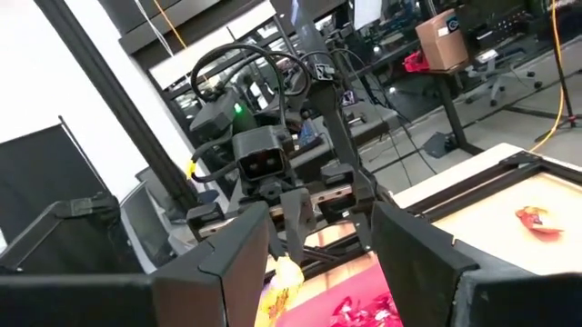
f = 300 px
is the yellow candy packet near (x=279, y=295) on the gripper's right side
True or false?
False
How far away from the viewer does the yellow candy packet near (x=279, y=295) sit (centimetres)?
22.5
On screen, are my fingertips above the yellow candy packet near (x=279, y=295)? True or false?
True
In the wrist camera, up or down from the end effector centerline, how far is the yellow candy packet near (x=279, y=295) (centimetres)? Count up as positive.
-11.8
